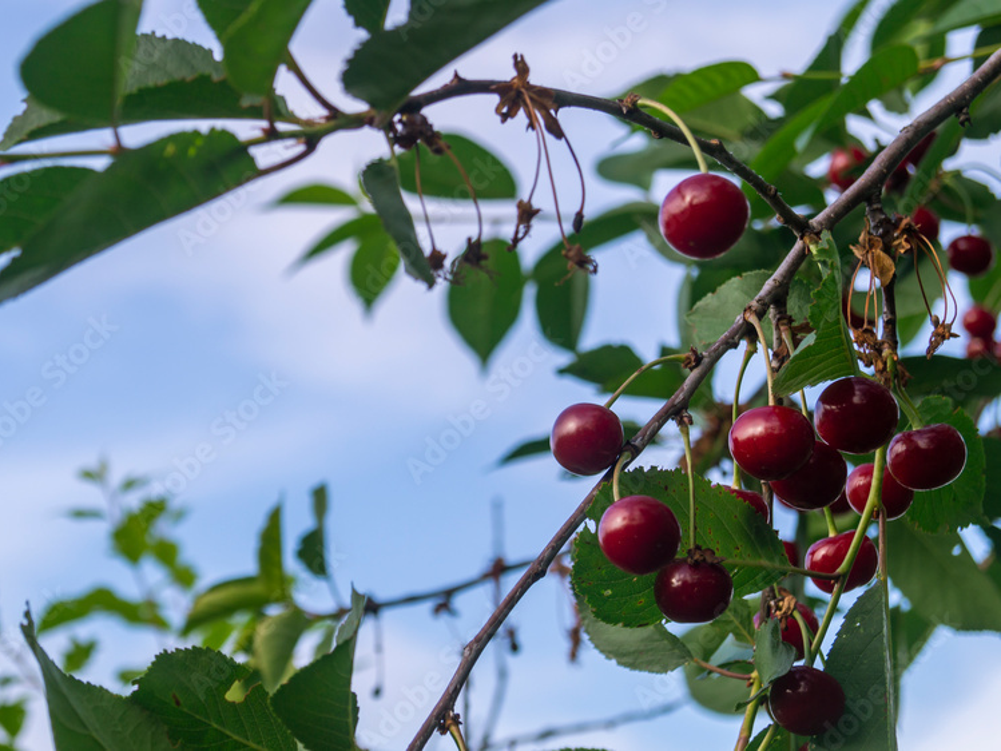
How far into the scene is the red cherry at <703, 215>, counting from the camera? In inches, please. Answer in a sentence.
Along the camera's viewing axis, the red cherry at <703, 215> is 12.9 inches out.
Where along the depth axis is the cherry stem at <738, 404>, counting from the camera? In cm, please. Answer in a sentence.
Looking through the camera, the cherry stem at <738, 404> is about 33.5 centimeters away.
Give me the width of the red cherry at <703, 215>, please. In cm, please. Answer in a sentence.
A gripper closing on the red cherry at <703, 215> needs an opening of about 2.0 centimeters.
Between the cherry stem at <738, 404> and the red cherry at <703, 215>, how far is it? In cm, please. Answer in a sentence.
The straight-line distance between the red cherry at <703, 215> and the cherry stem at <738, 404> is 4.6 centimeters.
